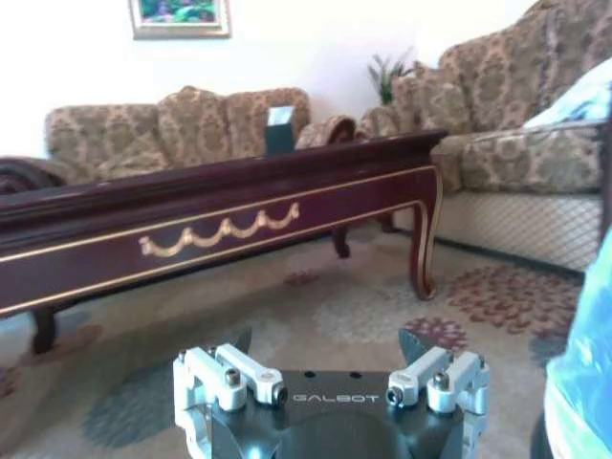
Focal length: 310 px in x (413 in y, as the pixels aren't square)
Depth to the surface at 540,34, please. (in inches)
70.7
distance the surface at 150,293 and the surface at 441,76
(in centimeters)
211.8
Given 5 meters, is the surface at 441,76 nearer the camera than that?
yes
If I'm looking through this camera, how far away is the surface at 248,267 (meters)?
1.997
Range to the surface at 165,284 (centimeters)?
192.8
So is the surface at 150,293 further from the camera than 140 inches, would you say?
no
